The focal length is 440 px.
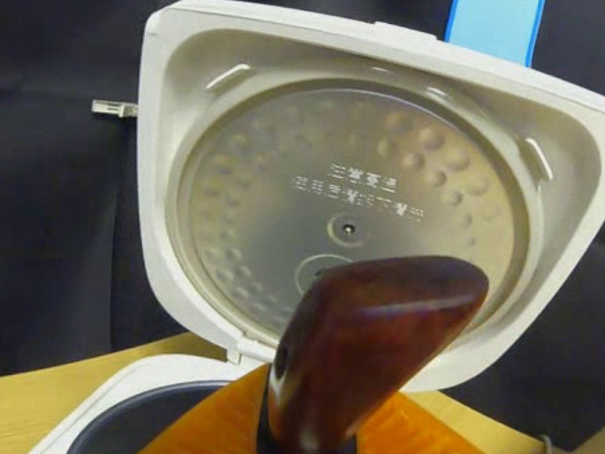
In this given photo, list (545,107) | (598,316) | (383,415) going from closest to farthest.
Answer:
1. (383,415)
2. (545,107)
3. (598,316)

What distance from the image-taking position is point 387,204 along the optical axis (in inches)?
8.21

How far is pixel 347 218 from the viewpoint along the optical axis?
0.721 feet

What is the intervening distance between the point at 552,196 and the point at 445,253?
64 mm

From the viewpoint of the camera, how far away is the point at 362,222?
0.219m

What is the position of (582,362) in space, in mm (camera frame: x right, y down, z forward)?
(357, 213, 450)

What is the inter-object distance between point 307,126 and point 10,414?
37.8cm

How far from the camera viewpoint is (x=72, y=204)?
0.715m

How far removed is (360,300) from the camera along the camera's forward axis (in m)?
0.071

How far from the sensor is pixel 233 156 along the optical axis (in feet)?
0.712

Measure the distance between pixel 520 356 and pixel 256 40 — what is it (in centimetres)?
53.4

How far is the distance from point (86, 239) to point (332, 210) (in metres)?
0.701

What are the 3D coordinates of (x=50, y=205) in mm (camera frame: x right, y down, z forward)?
(-449, -29, 679)

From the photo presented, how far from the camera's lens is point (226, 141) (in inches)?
8.37

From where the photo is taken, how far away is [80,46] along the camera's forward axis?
0.574m

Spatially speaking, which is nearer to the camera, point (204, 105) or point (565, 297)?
point (204, 105)

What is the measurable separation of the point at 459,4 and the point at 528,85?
0.381 metres

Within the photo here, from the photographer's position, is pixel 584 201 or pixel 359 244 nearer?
pixel 584 201

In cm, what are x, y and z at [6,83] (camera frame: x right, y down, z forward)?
(-47.1, -23.6, 52.8)

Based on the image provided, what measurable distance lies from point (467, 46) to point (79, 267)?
31.32 inches

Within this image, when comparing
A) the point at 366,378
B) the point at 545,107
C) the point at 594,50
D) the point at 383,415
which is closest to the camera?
the point at 366,378

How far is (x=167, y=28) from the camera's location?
0.552 ft

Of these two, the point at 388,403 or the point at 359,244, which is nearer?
the point at 388,403
